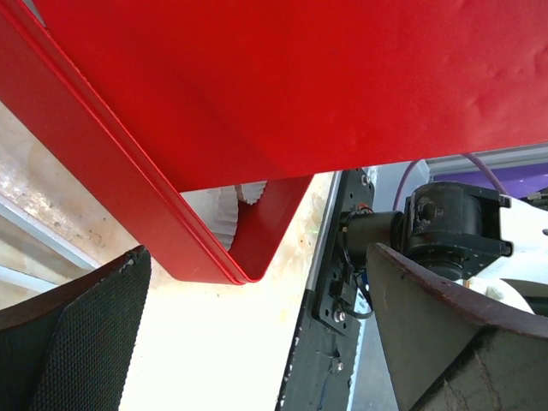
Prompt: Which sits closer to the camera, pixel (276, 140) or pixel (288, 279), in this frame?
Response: Pixel (276, 140)

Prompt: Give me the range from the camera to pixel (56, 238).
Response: 177 mm

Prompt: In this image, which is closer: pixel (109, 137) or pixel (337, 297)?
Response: Pixel (109, 137)

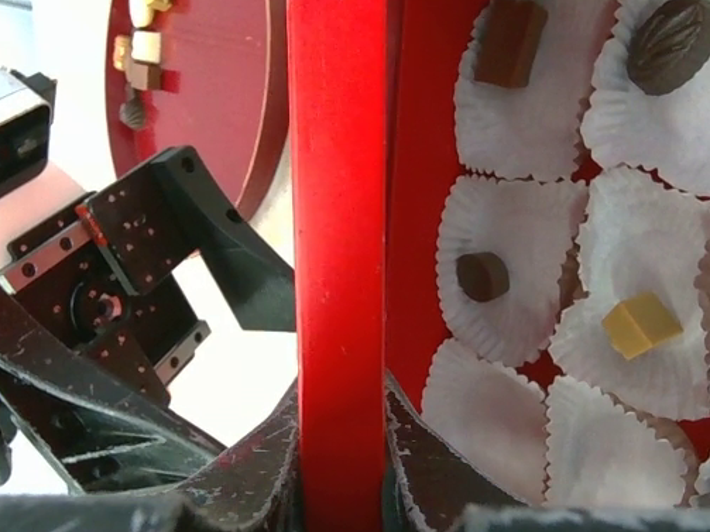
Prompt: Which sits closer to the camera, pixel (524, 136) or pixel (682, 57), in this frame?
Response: Pixel (682, 57)

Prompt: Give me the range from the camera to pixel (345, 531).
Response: 87 mm

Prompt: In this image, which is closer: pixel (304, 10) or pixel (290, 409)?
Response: Pixel (304, 10)

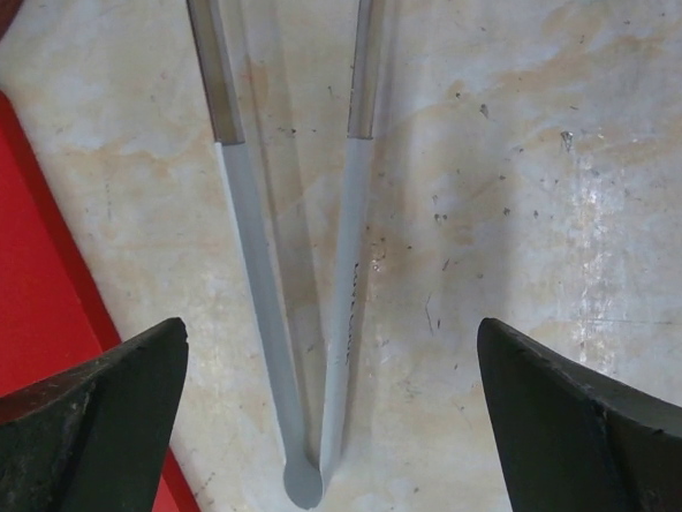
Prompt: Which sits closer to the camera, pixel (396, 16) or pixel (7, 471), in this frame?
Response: Pixel (7, 471)

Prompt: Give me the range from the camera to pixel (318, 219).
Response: 199 mm

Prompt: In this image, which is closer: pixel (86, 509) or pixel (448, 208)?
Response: Pixel (86, 509)

